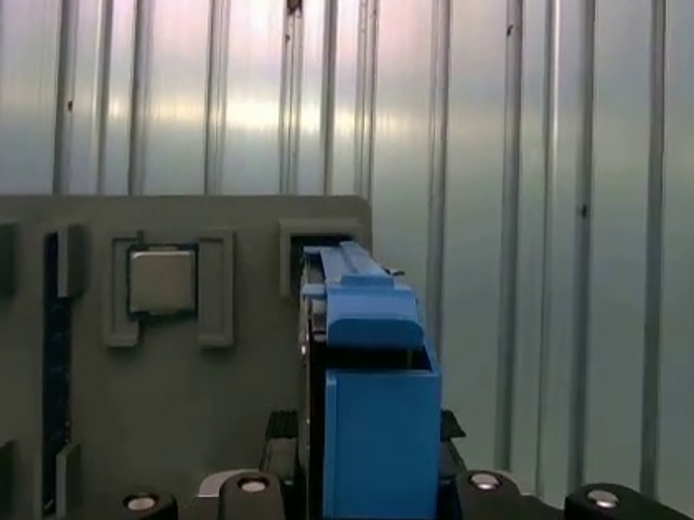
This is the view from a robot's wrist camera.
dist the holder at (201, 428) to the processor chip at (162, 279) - 0.079 metres
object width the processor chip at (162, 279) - 0.032 metres
